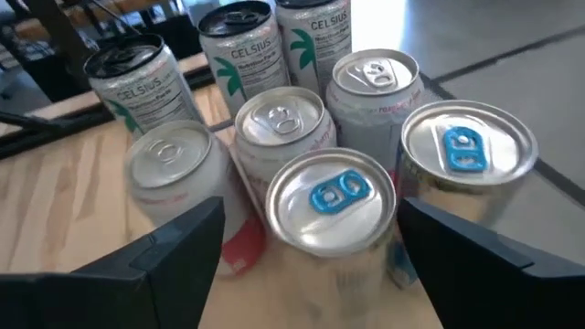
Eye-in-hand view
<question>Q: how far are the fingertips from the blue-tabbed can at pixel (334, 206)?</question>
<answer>0.6 in</answer>
